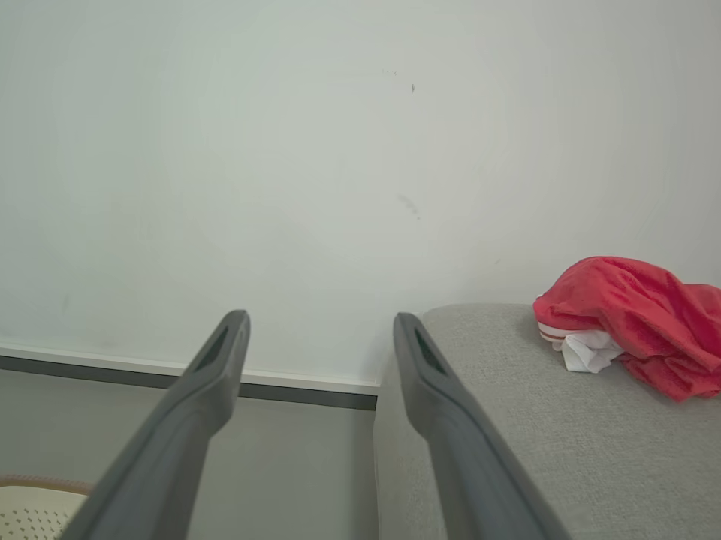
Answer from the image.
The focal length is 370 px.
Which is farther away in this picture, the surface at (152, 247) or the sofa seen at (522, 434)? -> the surface at (152, 247)
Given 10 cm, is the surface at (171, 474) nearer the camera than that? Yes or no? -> yes
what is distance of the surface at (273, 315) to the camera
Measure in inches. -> 26.2 in
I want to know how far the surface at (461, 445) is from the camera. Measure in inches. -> 2.6 in
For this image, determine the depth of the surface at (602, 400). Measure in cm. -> 31.3 cm
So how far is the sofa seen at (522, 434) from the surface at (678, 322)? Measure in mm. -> 162 mm
